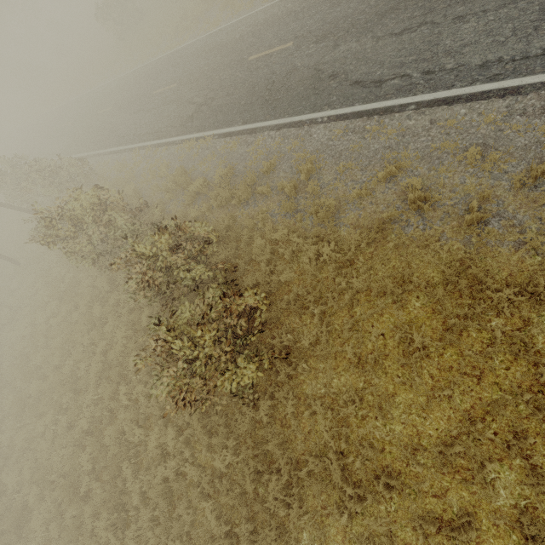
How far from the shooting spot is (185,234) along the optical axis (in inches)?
336

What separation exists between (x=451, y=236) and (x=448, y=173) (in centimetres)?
153

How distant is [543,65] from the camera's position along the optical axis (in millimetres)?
5672

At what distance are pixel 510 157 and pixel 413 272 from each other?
113 inches

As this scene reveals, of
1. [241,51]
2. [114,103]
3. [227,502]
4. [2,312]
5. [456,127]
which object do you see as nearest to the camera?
[227,502]

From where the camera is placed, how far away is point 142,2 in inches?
985

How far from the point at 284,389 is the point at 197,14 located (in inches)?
885

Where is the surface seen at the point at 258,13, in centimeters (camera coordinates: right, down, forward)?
(-67, -1233, 1295)

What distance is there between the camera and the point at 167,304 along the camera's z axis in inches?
282

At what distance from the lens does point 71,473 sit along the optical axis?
8.69 m

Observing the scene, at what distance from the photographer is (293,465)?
561cm

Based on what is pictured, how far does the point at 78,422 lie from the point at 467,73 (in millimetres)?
14579

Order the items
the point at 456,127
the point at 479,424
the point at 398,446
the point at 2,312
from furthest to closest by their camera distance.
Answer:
1. the point at 2,312
2. the point at 456,127
3. the point at 398,446
4. the point at 479,424

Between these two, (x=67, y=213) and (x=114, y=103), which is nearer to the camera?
(x=67, y=213)

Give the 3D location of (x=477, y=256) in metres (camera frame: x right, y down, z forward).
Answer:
(3.90, -0.30, 5.20)

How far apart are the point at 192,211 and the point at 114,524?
372 inches

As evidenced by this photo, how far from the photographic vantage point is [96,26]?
3195 cm

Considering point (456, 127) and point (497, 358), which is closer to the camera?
point (497, 358)

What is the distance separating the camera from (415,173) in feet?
21.2

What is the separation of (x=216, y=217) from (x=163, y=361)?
5498 mm

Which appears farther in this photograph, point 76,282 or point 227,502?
point 76,282

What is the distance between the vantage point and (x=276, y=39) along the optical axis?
1112 centimetres

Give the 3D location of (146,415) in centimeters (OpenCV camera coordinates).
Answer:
(-380, 434, 825)
